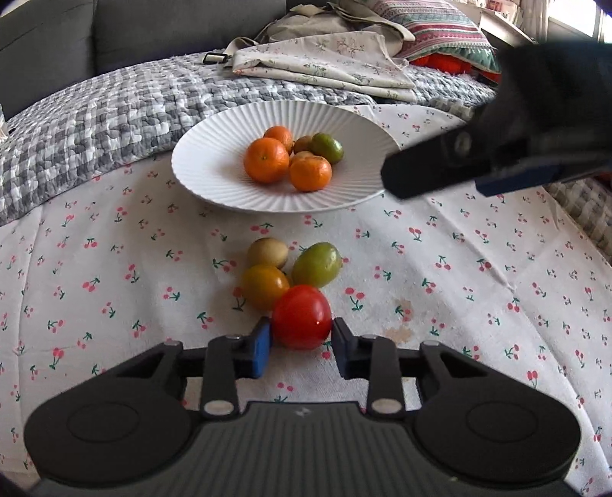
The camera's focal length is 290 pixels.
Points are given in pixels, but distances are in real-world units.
measured distance the spot at (145,214) to the spot at (522,251) ... 0.37 m.
depth at the spot at (315,175) ... 0.23 m.
the spot at (145,214) distance from viewpoint ... 0.23 m.
viewer distance to the spot at (284,88) ... 0.35 m.
